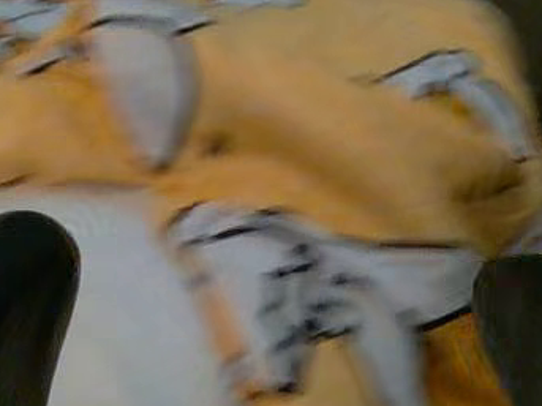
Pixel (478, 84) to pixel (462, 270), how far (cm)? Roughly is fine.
32
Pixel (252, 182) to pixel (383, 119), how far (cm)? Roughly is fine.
12
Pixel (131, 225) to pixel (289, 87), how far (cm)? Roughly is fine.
15
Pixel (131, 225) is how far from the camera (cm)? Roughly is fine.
43
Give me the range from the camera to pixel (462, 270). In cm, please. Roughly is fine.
46
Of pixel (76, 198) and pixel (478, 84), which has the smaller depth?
pixel (76, 198)
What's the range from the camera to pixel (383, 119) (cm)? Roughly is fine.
50
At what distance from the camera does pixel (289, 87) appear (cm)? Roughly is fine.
46
